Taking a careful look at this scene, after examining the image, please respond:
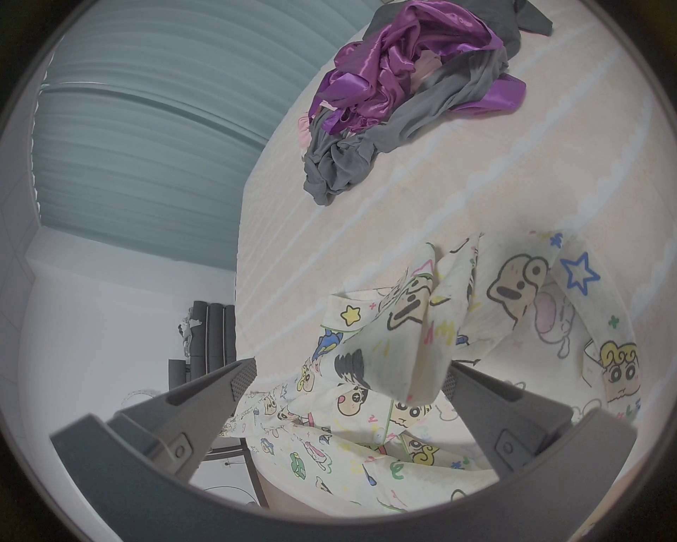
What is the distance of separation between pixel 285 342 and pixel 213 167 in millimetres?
1568

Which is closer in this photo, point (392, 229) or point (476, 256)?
point (476, 256)

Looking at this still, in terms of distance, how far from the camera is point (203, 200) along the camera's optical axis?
135.0 cm

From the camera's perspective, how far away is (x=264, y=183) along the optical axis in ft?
2.110

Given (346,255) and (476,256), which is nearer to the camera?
(476,256)

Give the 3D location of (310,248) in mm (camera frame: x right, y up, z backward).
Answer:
(-45, 36, -294)

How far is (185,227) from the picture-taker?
4.778ft

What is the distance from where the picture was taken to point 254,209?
68.3cm

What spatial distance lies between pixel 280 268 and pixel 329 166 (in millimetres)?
217

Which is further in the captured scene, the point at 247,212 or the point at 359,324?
the point at 247,212

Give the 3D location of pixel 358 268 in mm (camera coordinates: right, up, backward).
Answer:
(23, 3, -211)

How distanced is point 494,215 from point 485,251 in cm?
4.4

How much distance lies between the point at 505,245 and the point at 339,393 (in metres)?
0.207

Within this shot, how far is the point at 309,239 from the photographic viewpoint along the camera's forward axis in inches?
12.04

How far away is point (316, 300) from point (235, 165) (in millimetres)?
1527

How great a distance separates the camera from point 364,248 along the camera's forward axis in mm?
210

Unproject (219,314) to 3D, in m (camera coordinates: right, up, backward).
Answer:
(-1.291, -0.473, -1.733)

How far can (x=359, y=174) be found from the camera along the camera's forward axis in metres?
0.225

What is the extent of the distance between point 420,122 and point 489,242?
154mm

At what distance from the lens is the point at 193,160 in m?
1.045

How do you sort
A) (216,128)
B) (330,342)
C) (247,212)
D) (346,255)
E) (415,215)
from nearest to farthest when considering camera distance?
(415,215) → (330,342) → (346,255) → (247,212) → (216,128)

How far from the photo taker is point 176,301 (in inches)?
60.35

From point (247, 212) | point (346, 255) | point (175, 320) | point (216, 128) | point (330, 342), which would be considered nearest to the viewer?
point (330, 342)
